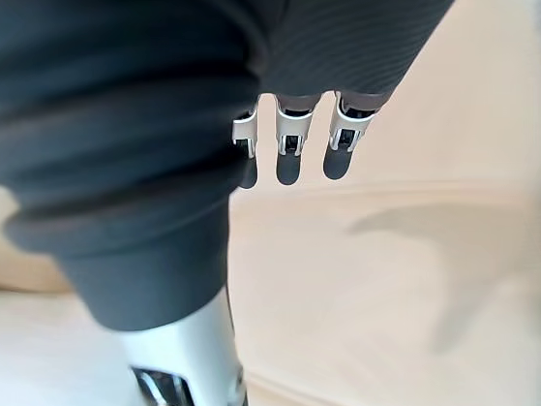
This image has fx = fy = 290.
Operator: The point at (11,1) is how far from the camera? (in cm) Answer in JSON.
Robot: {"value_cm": 3.3}
Operator: How far is the point at (393,54) located from the point at (24,155)? (in cm) Answer in JSON.
Robot: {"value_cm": 8.0}
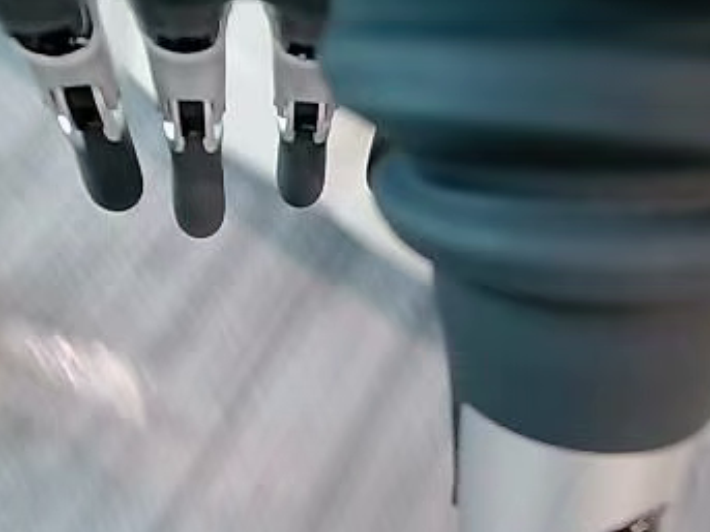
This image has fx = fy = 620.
Operator: The point at (208,197) is how far from the camera? (in cm) Answer in JSON.
Robot: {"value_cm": 18.1}
Operator: How far is the point at (537,294) located from the point at (208,197)? (in cm) Answer in JSON.
Robot: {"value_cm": 13.6}
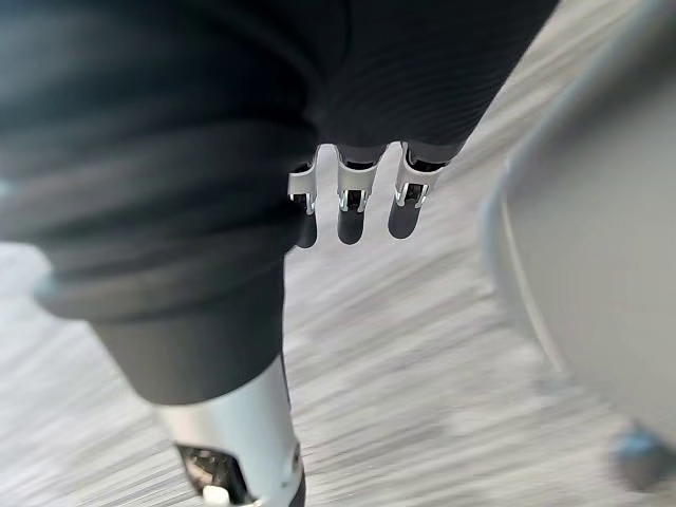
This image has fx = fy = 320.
Operator: The point at (386,308) is how far from the camera? (in cm) Answer in JSON.
Robot: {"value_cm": 66.6}
Operator: How far is the point at (464,80) located from the point at (386,308)? (in cm) Answer in JSON.
Robot: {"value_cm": 62.0}
